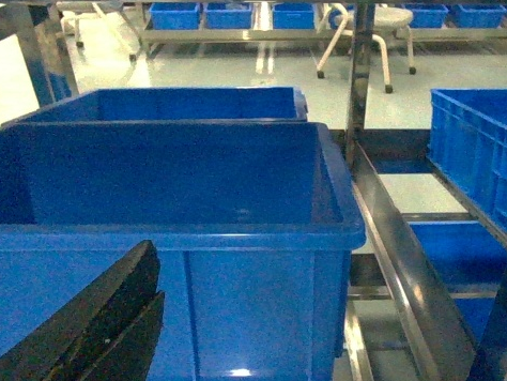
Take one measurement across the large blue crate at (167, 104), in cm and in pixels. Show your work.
True span ≈ 48.6 cm
Edges: (50, 105), (305, 103)
Span in the image = √((305 − 50)² + (105 − 103)²) = 255 px
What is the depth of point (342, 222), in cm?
34.0
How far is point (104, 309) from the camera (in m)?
0.076
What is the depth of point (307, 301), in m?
0.349
